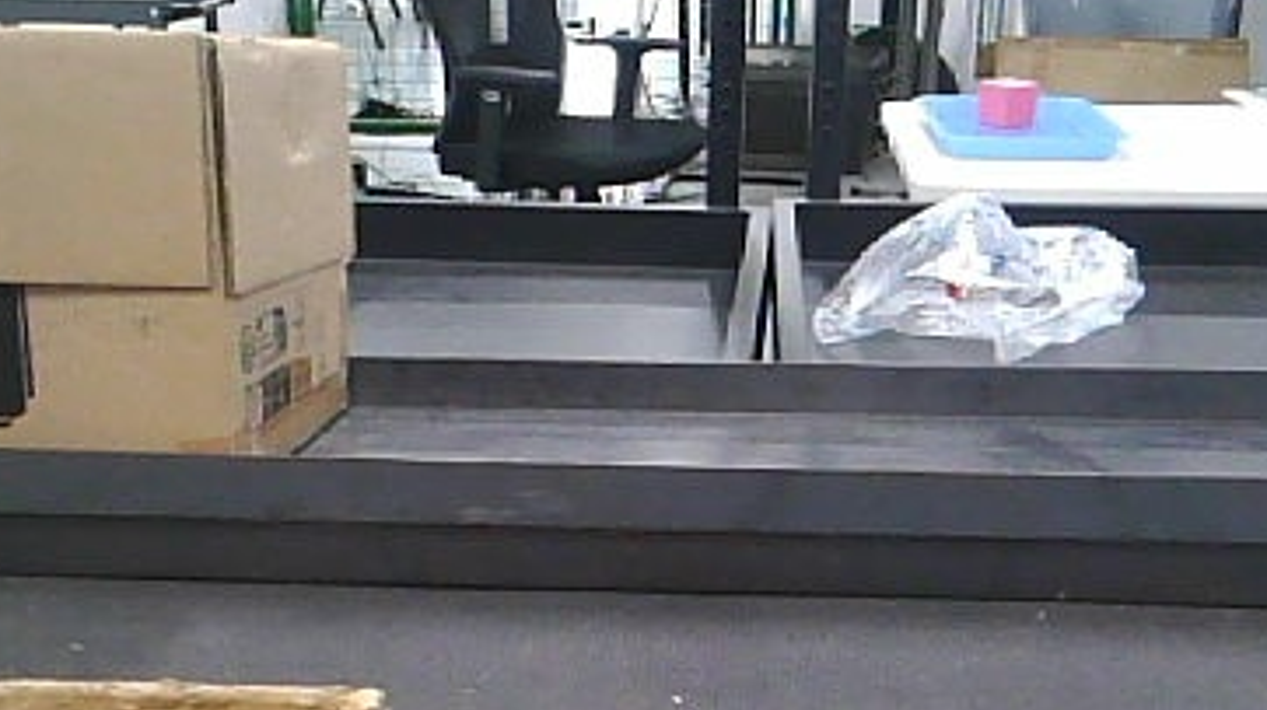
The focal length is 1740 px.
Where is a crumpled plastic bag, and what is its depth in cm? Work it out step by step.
Location: (971, 274)
Endpoints: (849, 266), (1142, 294)
Apparent size = sqrt((1142 - 849)**2 + (294 - 266)**2) = 294 px
True size ~ 27.2 cm
Distance from the camera = focal length * true size / apparent size = 1740 * 27.2 / 294 = 161.0 cm
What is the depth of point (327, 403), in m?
1.088
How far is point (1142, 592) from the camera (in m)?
0.940
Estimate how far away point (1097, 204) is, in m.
1.926
